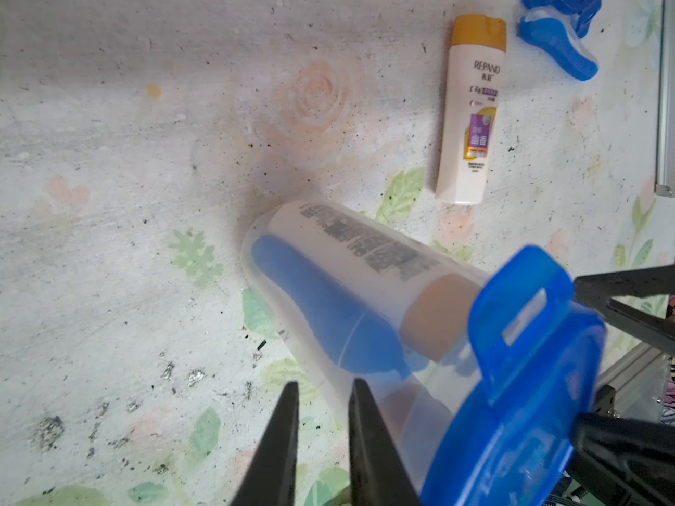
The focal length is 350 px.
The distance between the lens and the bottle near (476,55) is 232 mm.
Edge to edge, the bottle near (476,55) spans 36 mm.
